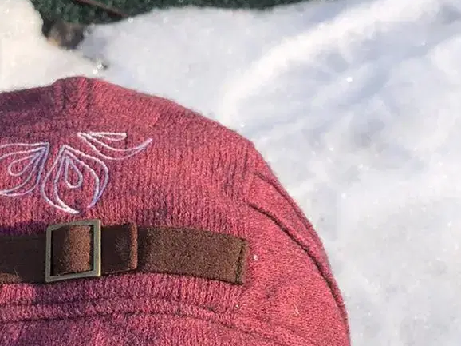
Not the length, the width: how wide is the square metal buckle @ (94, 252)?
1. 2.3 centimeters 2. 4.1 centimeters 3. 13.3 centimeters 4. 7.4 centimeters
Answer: 1. 2.3 centimeters
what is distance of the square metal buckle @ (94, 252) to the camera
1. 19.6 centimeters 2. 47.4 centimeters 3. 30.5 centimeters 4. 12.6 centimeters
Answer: 2. 47.4 centimeters
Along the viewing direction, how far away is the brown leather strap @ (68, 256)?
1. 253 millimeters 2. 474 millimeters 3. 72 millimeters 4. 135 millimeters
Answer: 2. 474 millimeters
